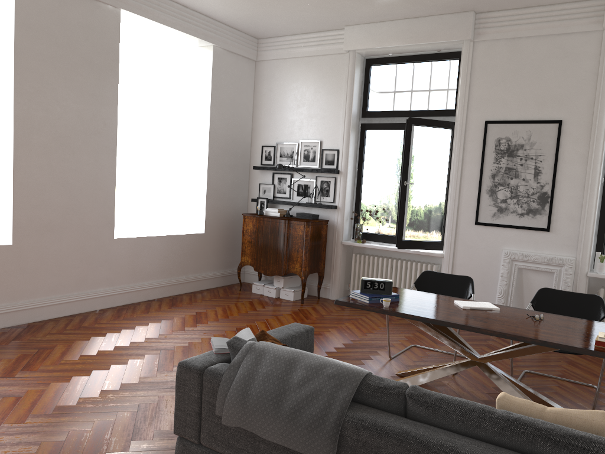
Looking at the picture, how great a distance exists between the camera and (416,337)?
620 centimetres

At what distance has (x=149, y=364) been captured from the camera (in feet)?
15.5

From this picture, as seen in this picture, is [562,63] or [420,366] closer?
[420,366]

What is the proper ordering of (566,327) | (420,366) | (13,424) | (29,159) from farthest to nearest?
(29,159) > (420,366) > (566,327) > (13,424)

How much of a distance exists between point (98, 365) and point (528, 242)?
5.05m

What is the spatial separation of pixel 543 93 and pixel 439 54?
156 cm

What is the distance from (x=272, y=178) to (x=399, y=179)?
207cm

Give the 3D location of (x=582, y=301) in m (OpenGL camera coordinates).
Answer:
(2.60, -0.59, -4.87)

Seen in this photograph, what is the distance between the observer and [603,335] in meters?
3.55

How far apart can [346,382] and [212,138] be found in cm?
596

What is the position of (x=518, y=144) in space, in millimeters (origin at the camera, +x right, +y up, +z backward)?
(2657, 1155, -6445)

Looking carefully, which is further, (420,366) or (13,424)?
(420,366)

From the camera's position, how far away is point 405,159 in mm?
6943

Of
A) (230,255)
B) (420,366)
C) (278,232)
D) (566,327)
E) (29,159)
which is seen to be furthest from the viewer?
(230,255)

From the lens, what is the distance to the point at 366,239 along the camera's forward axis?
26.0ft

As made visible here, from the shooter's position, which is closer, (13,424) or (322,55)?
(13,424)

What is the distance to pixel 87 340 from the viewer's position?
5.30 meters

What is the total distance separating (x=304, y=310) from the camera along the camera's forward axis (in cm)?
715

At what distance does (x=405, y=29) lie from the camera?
7.01 metres

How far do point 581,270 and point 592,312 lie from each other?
1.50 m

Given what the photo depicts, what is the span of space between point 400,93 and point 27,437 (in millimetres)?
6241

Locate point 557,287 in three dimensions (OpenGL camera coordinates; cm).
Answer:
(303, -58, -623)

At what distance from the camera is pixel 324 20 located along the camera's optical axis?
7.32m
